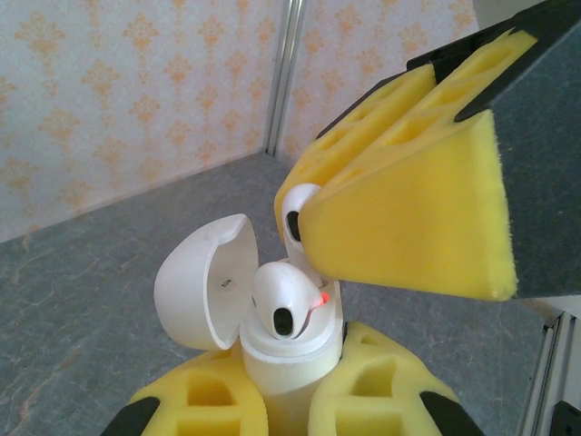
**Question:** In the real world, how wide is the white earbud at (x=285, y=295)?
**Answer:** 1.3 centimetres

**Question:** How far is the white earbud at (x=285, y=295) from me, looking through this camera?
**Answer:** 6.5 centimetres

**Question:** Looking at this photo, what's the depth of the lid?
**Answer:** 7.4 centimetres

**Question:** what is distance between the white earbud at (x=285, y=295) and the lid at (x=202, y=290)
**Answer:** 1.9 centimetres

